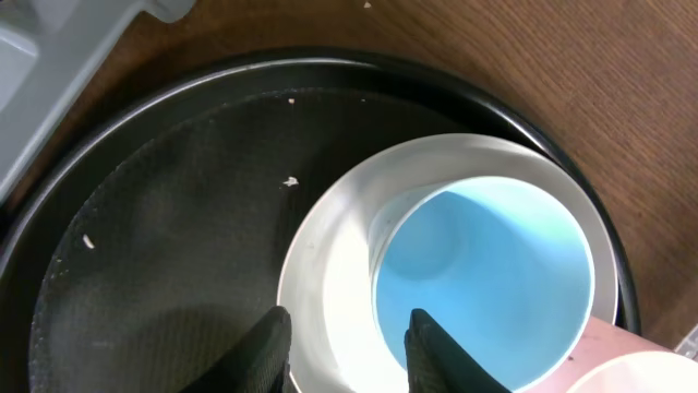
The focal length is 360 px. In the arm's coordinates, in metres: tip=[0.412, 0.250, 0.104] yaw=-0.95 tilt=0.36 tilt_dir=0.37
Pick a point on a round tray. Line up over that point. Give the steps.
Round tray: pixel (164, 240)
Spot straight below the gripper: (329, 245)
Error right in the image ≈ -0.091 m
Error up in the image ≈ 0.002 m
Image right, in the arm's axes = (cos(yaw), sin(yaw)) = (cos(-0.95), sin(-0.95)) = (0.582, -0.813)
Image up, in the arm's axes = (-sin(yaw), cos(yaw)) = (0.813, 0.582)
Move = error right × image right + error up × image up = -0.091 × (0.582, -0.813) + 0.002 × (0.813, 0.582) = (-0.051, 0.075) m
Target = tip + move = (0.412, 0.250) + (-0.051, 0.075) = (0.361, 0.325) m
Distance to move = √((-0.051)² + 0.075²) = 0.091 m
Lined up already (within 0.02 m)? 0.091 ≥ 0.02, so no
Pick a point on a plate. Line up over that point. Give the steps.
Plate: pixel (326, 272)
Spot straight below the gripper: (329, 245)
Error right in the image ≈ -0.002 m
Error up in the image ≈ -0.016 m
Image right, in the arm's axes = (cos(yaw), sin(yaw)) = (cos(-0.95), sin(-0.95)) = (0.582, -0.813)
Image up, in the arm's axes = (-sin(yaw), cos(yaw)) = (0.813, 0.582)
Move = error right × image right + error up × image up = -0.002 × (0.582, -0.813) + (-0.016) × (0.813, 0.582) = (-0.014, -0.008) m
Target = tip + move = (0.412, 0.250) + (-0.014, -0.008) = (0.398, 0.242) m
Distance to move = √((-0.014)² + (-0.008)²) = 0.016 m
Lined up already (within 0.02 m)? 0.016 < 0.02, so yes
